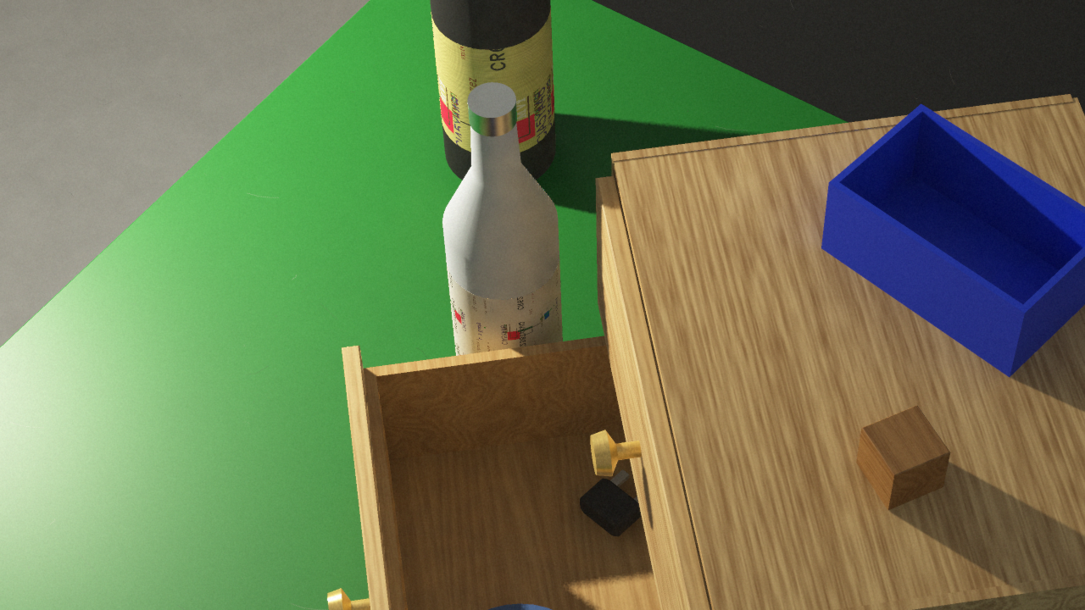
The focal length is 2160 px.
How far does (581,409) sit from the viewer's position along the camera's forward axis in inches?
59.23

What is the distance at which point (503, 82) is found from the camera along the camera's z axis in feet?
5.213

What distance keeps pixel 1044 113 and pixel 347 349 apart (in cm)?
47.2

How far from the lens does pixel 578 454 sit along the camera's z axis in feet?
4.978

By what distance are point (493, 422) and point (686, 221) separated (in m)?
0.273

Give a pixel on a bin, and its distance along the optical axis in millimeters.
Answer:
(967, 225), 1282 millimeters

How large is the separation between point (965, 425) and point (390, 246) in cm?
58.5

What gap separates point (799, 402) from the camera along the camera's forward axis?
1.211 metres

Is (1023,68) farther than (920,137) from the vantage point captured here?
Yes

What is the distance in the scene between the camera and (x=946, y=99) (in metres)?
1.902

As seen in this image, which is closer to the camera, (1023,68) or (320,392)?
(320,392)

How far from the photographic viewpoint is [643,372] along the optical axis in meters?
1.237

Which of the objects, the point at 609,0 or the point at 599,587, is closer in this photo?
the point at 599,587

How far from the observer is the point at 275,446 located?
154.1cm

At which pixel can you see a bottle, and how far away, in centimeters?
[501, 239], 138.8 centimeters

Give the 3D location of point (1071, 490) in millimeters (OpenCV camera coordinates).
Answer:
(286, 100, 1169)

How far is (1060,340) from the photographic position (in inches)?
48.49

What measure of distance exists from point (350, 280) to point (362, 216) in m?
0.063

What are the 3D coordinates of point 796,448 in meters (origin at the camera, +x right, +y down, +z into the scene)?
(0.140, 0.079, 1.191)
